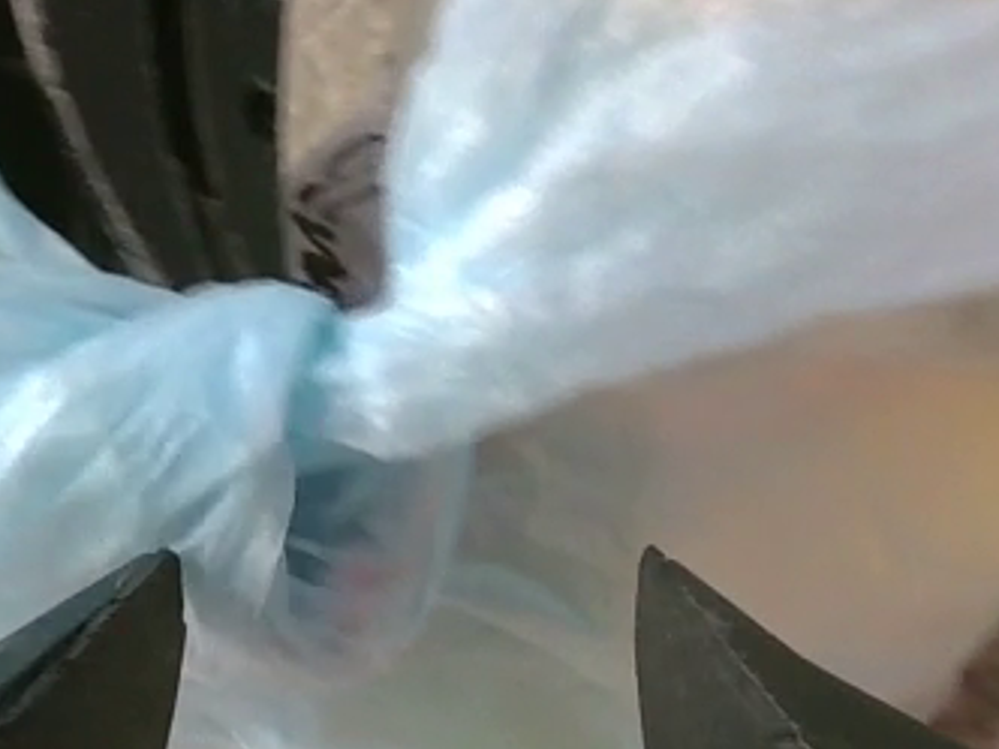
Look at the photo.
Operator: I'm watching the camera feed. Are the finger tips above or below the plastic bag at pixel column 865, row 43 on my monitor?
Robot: Below
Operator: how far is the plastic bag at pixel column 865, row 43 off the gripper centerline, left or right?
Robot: Right 5.7 cm
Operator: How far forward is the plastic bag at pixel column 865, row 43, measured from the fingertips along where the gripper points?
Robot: 4.9 cm
